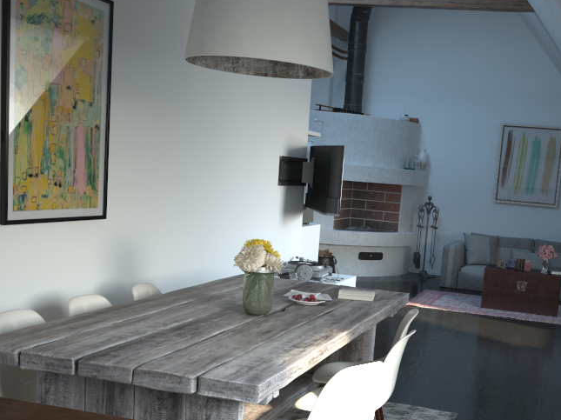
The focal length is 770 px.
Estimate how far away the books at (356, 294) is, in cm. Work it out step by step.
Edges: (338, 292), (375, 296)
True size ~ 21.7 cm
Size in the image = sqrt((375 - 338)**2 + (296 - 292)**2) = 37 px
Distance from the camera = focal length * true size / size in the image = 770 * 21.7 / 37 = 451.6 cm
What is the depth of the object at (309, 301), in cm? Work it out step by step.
Edges: (289, 298), (330, 299)
True size ~ 22.3 cm
Size in the image = sqrt((330 - 289)**2 + (299 - 298)**2) = 41 px
Distance from the camera = focal length * true size / size in the image = 770 * 22.3 / 41 = 418.8 cm
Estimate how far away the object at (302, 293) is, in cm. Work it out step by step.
Edges: (285, 293), (321, 292)
True size ~ 20.6 cm
Size in the image = sqrt((321 - 285)**2 + (293 - 292)**2) = 36 px
Distance from the camera = focal length * true size / size in the image = 770 * 20.6 / 36 = 440.6 cm
